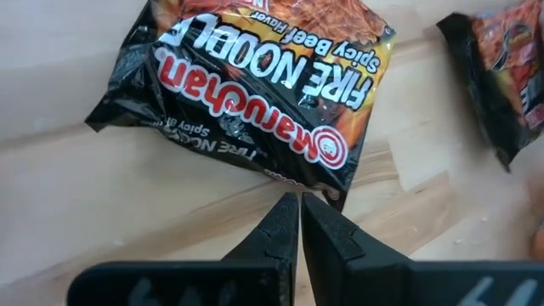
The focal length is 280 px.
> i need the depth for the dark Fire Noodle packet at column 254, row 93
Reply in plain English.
The range from the camera to the dark Fire Noodle packet at column 254, row 93 is 12.1 cm.
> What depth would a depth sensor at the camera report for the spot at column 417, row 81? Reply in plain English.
Looking through the camera, the spot at column 417, row 81 is about 20.3 cm away.
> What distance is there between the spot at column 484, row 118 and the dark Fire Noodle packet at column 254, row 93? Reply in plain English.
A straight line from the spot at column 484, row 118 to the dark Fire Noodle packet at column 254, row 93 would be 19.4 cm long.
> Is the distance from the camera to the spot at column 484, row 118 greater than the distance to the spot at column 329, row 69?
Yes.
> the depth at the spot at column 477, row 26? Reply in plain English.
The distance from the camera to the spot at column 477, row 26 is 19.3 cm.
